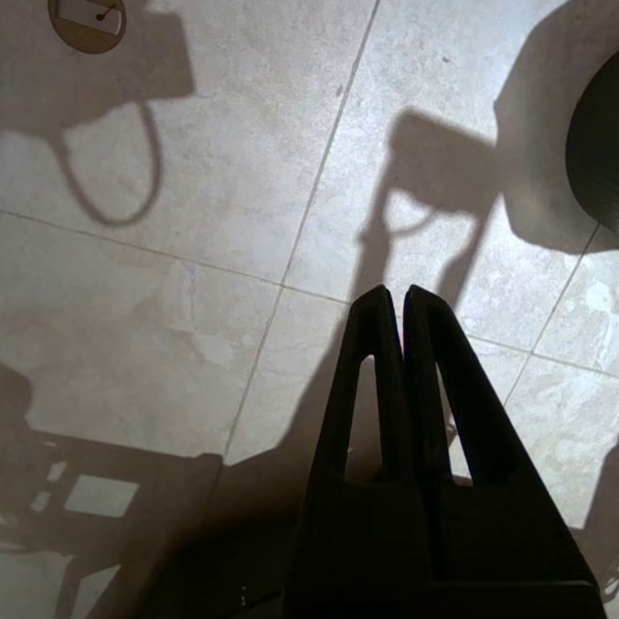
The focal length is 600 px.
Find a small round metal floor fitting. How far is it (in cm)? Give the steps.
Location: (94, 27)
Edge pixels: (52, 25), (125, 25)
Apparent size = 125 - 52 = 73 px
Real size ~ 5.7 cm
Distance = focal length * real size / apparent size = 600 * 5.7 / 73 = 46.8 cm
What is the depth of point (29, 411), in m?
0.624
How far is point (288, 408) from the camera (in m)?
0.674
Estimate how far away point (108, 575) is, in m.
0.736
